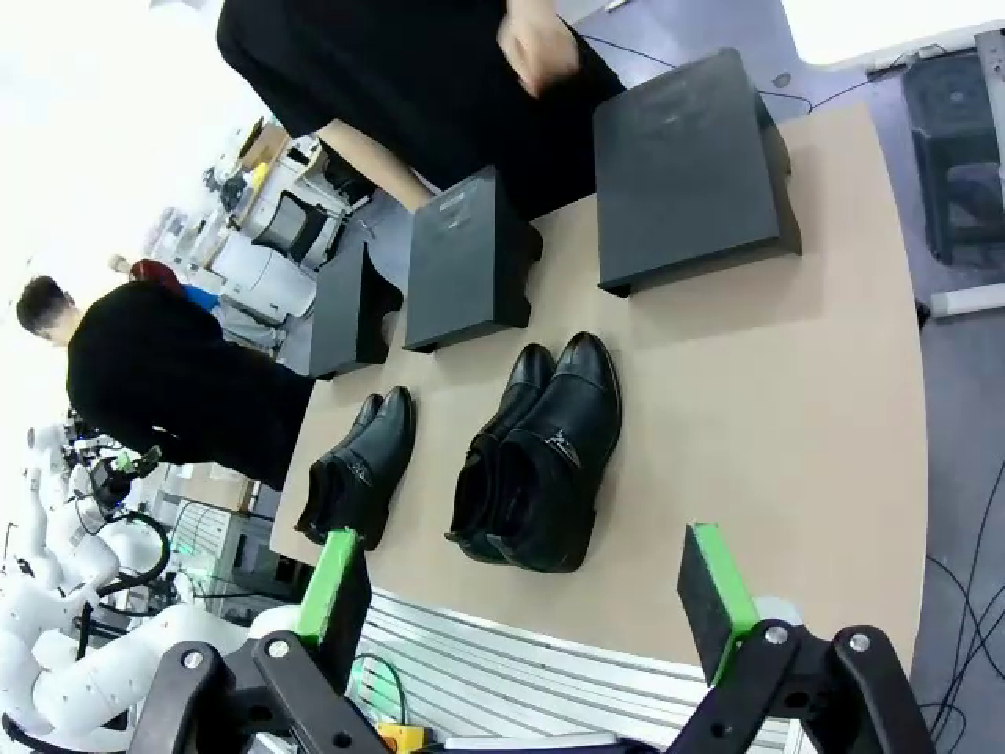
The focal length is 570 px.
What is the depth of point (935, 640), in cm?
87.8
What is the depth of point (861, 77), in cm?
138.8
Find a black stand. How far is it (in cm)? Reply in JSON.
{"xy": [357, 297], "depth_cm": 104.8}
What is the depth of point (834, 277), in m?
0.471
